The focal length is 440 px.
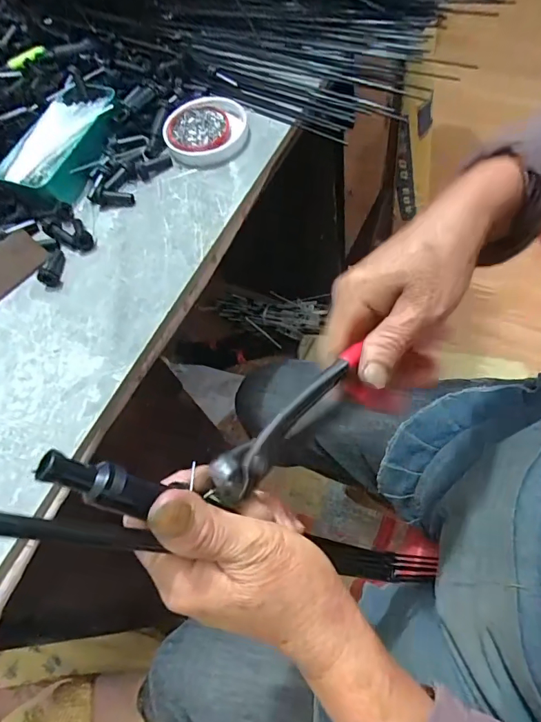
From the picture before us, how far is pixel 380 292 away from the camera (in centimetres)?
24.3

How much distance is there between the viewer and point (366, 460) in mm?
516

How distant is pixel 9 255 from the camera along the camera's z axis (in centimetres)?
45.4

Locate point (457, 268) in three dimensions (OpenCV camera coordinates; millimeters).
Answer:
(106, -51, 246)

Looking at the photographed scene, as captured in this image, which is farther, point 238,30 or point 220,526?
point 238,30

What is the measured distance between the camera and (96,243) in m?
0.47

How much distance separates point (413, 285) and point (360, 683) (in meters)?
0.20

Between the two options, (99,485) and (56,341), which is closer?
(99,485)

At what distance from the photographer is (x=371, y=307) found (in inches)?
9.80

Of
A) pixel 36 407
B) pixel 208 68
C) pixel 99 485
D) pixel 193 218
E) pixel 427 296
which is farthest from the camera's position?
pixel 208 68

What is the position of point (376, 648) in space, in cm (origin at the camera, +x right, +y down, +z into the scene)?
(5.1, 13.7, 19.8)

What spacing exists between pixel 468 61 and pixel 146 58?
61.06 inches

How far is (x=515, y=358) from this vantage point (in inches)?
46.11

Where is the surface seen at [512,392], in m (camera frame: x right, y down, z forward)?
(0.259, 0.034, 0.451)

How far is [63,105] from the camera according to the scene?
542 mm

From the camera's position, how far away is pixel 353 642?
197 mm

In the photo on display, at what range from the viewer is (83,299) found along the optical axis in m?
0.43

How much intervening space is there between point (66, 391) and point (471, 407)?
0.39m

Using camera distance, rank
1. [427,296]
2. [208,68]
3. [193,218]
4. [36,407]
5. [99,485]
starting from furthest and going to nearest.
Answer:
[208,68]
[193,218]
[36,407]
[427,296]
[99,485]

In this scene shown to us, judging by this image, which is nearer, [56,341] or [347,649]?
[347,649]

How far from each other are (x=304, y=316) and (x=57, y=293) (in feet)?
2.84

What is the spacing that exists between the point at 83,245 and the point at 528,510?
1.508 ft
